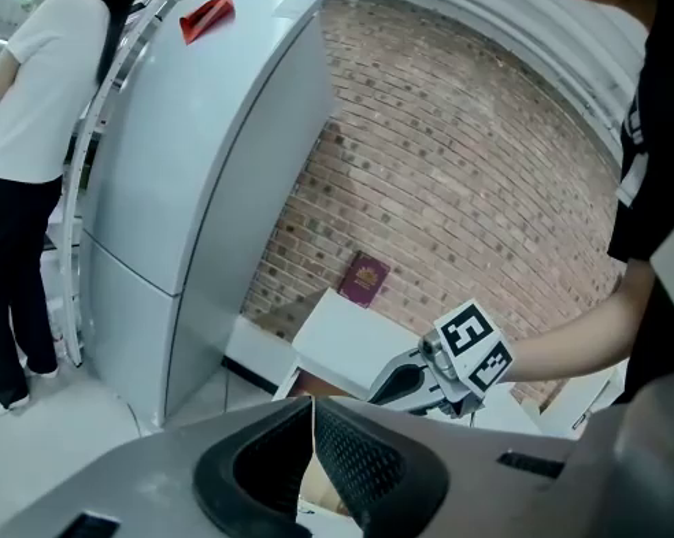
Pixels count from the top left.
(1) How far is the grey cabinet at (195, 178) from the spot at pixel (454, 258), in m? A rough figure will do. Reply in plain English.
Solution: Roughly 1.04 m.
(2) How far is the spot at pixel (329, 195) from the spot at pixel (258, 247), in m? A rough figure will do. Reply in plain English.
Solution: Roughly 0.40 m.
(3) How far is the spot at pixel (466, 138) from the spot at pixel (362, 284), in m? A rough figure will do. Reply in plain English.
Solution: Roughly 0.88 m.
